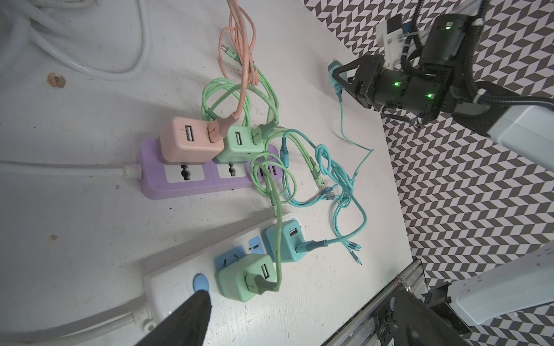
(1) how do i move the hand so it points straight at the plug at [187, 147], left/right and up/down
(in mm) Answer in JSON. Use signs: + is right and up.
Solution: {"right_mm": -88, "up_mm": 47}
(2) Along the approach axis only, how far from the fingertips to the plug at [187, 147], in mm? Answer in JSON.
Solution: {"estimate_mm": 94}
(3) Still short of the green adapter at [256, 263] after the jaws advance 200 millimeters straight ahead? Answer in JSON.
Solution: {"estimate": false}
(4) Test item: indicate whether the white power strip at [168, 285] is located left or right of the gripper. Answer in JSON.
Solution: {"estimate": "left"}
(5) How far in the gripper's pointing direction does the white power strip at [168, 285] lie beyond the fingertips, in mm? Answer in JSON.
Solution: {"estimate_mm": 54}
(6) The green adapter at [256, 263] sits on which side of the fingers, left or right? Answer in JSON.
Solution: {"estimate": "left"}
